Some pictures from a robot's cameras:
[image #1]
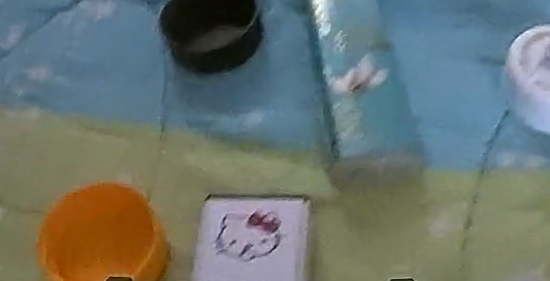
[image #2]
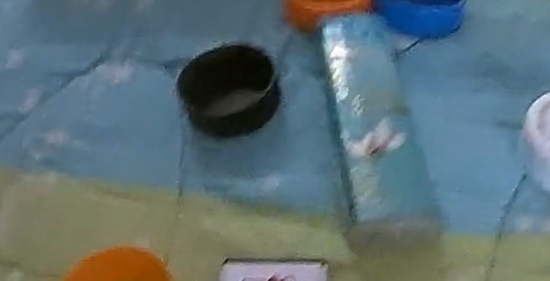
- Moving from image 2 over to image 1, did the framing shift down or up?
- down
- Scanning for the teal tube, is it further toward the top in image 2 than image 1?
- no
